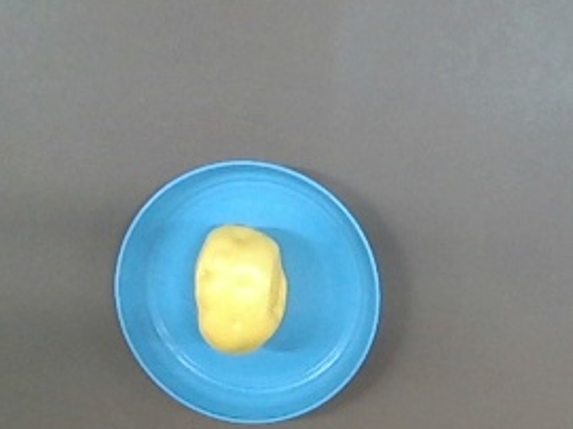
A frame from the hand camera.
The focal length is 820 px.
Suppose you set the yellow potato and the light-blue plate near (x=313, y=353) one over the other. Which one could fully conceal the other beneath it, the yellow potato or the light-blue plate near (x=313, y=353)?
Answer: The light-blue plate.
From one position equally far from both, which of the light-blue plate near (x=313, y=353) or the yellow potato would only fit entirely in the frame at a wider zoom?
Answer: The light-blue plate.
